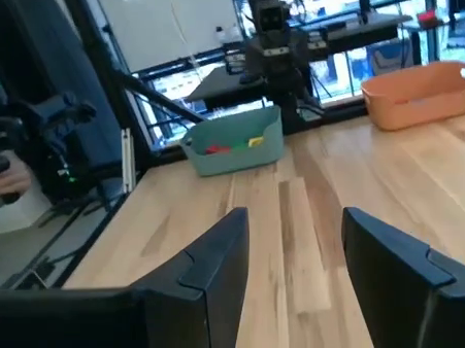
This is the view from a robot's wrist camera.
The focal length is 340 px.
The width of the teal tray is 18.8 cm.
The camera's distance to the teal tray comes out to 74.2 cm.
